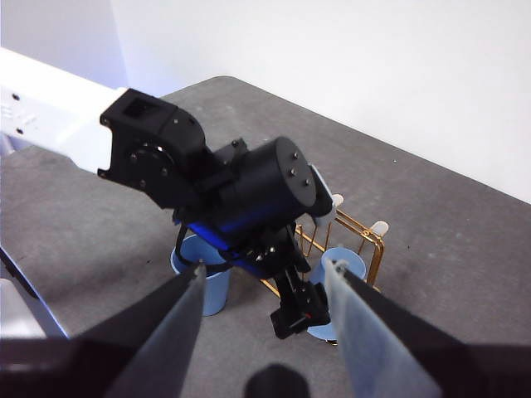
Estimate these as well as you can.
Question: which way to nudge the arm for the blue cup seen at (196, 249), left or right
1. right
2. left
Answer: 2. left

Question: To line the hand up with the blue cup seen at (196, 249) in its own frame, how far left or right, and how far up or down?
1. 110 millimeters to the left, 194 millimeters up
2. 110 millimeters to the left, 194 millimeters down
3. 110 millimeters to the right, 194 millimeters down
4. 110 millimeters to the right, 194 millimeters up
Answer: 2. 110 millimeters to the left, 194 millimeters down

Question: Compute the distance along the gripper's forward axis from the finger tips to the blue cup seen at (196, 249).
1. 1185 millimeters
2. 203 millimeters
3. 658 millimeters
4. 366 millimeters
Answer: 4. 366 millimeters

